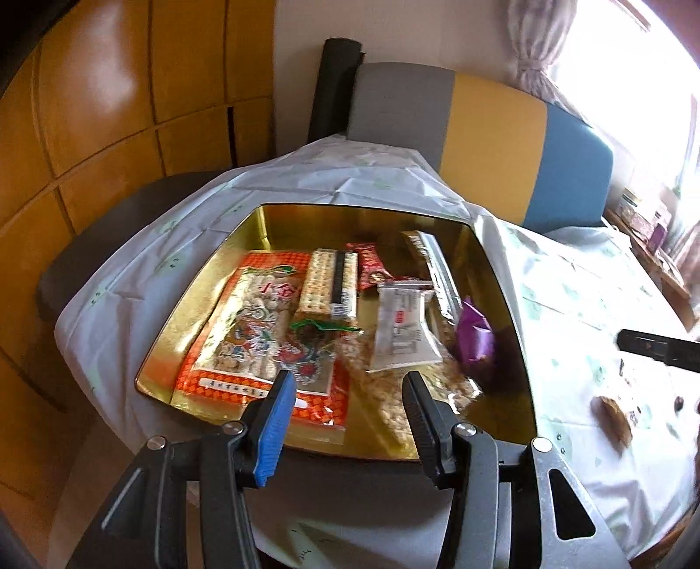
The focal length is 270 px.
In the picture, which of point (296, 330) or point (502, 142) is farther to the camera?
point (502, 142)

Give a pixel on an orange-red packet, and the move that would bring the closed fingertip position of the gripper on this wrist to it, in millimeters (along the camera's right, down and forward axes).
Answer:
(245, 333), offset (-86, -11, 87)

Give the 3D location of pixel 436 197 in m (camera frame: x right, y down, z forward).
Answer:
(0.188, -0.226, 0.508)

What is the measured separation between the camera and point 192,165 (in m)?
0.785

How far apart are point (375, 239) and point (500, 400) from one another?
0.242m

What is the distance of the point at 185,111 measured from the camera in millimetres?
631

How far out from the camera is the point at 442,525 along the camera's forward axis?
130 mm

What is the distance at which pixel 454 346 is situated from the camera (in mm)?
213

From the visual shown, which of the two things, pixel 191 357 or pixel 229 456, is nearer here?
pixel 229 456

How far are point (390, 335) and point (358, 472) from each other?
4.02 inches

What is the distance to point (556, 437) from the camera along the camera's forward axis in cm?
16.6

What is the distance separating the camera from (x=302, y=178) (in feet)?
1.641

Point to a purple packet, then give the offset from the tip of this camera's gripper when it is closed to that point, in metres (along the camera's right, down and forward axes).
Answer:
(475,333), offset (0.099, -0.013, 0.060)

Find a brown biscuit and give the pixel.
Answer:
(613, 420)

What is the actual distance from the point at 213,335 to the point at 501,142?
3.434 ft

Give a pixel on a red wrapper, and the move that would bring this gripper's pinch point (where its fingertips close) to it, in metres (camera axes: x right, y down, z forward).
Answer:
[370,263], offset (0.026, -0.081, 0.161)

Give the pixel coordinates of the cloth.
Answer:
[591,307]

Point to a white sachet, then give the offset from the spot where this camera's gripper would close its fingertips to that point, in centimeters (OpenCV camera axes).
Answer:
(400, 328), offset (4.0, -1.8, 6.6)

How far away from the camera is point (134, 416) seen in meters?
0.165

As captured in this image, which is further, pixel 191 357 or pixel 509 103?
pixel 509 103

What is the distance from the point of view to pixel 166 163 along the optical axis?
26.21 inches

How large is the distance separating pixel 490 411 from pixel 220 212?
1.547 feet

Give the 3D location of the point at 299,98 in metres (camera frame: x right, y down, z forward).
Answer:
(-0.241, -1.060, 1.064)
